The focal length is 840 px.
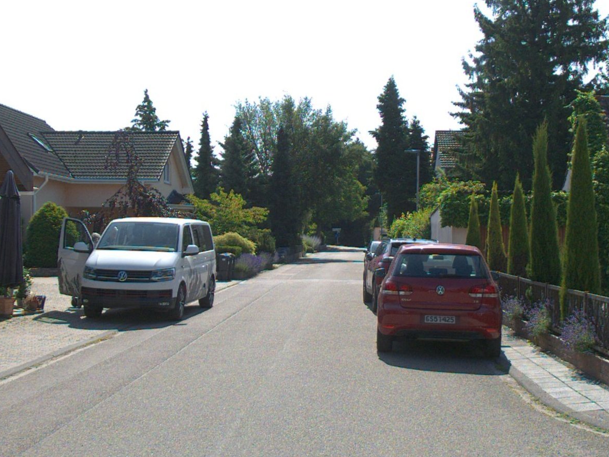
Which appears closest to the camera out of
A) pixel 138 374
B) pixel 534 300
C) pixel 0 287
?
pixel 138 374

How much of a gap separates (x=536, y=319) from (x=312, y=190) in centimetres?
4884

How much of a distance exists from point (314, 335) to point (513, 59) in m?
38.8

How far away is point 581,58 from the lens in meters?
48.0

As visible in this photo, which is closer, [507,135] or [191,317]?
[191,317]

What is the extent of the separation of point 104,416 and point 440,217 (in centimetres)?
2042

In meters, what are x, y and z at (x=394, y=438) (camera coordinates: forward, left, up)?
(6.75, -0.72, -1.61)

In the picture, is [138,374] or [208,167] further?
[208,167]

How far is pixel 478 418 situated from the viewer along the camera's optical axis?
300 inches

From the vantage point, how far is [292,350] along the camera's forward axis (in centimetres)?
1174

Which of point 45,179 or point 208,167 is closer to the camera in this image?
point 45,179

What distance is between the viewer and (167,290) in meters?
15.5

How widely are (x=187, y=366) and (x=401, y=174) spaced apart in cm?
5042

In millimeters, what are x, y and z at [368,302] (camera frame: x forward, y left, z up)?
(20229, -1535, -1707)

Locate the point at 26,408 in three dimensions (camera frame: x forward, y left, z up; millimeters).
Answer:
(7942, 2664, -1645)

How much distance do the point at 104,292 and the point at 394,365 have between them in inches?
266

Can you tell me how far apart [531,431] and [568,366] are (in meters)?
3.66

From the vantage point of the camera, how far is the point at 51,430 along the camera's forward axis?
704cm

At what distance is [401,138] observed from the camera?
62903mm

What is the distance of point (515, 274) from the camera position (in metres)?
15.2

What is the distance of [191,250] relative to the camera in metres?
16.5

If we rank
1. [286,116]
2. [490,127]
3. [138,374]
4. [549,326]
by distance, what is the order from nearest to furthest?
[138,374]
[549,326]
[490,127]
[286,116]

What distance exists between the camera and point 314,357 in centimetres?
1106
